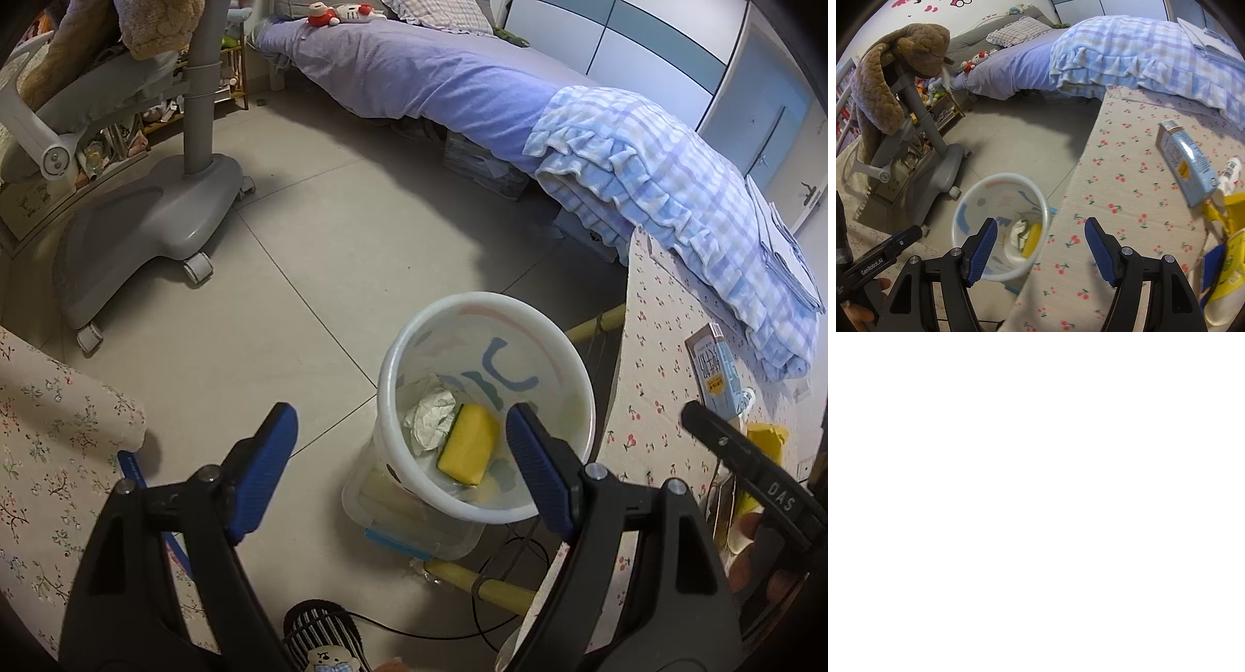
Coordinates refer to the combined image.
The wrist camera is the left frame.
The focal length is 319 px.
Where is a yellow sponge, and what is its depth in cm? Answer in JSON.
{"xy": [469, 450], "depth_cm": 33.5}
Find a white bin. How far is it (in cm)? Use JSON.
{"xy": [486, 310], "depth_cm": 27.4}
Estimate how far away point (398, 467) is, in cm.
18.8
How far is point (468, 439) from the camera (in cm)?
34.0
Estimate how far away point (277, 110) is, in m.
1.047
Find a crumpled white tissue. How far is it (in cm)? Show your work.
Pixel: (430, 414)
Edges: (411, 405), (446, 436)
Size in the image = √((446 − 411)² + (436 − 405)²) = 47 px
True size ≈ 5.3 cm
Depth = focal length × true size / size in the image = 319 × 5.3 / 47 = 36.0 cm
